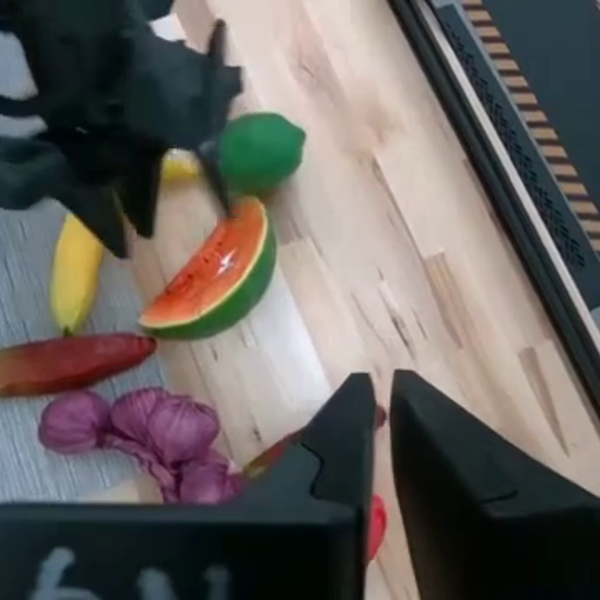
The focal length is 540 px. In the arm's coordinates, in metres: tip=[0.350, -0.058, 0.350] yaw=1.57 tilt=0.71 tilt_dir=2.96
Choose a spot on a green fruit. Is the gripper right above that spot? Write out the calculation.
Green fruit: at (260, 150)
Where the gripper would land: (276, 467)
Offset right in the picture: about -0.025 m
Offset up in the picture: about 0.253 m
Picture right, in the arm's axes = (cos(yaw), sin(yaw)) = (cos(1.57), sin(1.57)) = (0.001, 1.000)
Picture up, in the arm's axes = (-sin(yaw), cos(yaw)) = (-1.000, 0.001)
Move = offset right * picture right + offset up * picture up = -0.025 * (0.001, 1.000) + 0.253 * (-1.000, 0.001) = (-0.253, -0.025) m
Target = tip + move = (0.350, -0.058) + (-0.253, -0.025) = (0.097, -0.083) m
Distance to move = sqrt((-0.253)^2 + (-0.025)^2) = 0.254 m
Lined up (within 0.02 m)? 0.254 >= 0.02, so no
